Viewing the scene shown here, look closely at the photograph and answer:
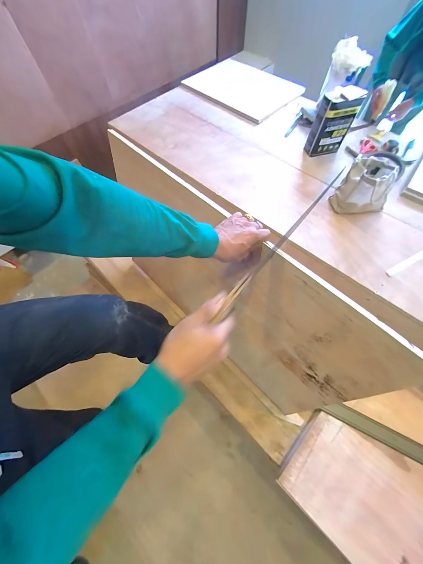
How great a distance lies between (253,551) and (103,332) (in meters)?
1.199

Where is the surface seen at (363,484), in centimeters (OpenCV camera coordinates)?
(51.7, 68.7, 72.5)

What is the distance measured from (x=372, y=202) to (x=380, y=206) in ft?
0.369

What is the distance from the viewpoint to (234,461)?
1003 millimetres

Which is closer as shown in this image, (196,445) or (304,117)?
(196,445)

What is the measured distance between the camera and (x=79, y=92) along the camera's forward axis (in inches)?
53.91

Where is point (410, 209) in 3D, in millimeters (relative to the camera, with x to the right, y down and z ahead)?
(889, -323, 952)

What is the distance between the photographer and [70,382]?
1.249 metres

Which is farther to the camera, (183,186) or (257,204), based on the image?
(257,204)

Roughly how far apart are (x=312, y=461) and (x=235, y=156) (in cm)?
135.4

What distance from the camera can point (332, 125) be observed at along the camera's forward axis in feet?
3.297

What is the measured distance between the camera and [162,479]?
0.989 metres

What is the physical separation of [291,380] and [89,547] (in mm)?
1129

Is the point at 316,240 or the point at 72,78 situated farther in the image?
the point at 72,78

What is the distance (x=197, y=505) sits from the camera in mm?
959

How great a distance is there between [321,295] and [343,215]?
68.8cm

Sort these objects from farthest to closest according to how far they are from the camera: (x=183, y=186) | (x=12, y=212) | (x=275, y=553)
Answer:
(x=275, y=553) → (x=183, y=186) → (x=12, y=212)

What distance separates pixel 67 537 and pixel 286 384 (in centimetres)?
65.8

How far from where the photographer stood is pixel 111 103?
1.489m

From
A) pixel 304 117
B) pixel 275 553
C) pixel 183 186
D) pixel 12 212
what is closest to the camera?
pixel 12 212

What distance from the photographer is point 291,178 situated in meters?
1.047

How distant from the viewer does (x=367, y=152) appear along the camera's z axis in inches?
43.38

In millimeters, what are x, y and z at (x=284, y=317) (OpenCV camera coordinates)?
(188, 91, 553)
